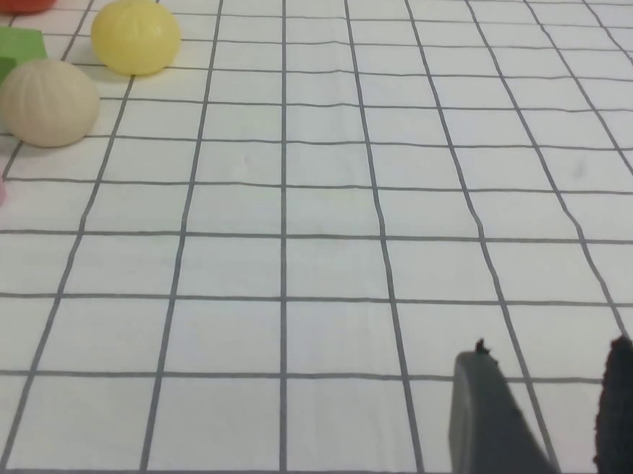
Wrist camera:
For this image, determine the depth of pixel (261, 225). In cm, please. 31.9
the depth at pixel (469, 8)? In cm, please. 51.2
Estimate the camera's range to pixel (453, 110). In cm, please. 40.5
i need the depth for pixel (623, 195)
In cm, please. 35.2
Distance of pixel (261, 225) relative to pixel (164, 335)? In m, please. 0.078
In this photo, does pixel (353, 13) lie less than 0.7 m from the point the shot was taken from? Yes
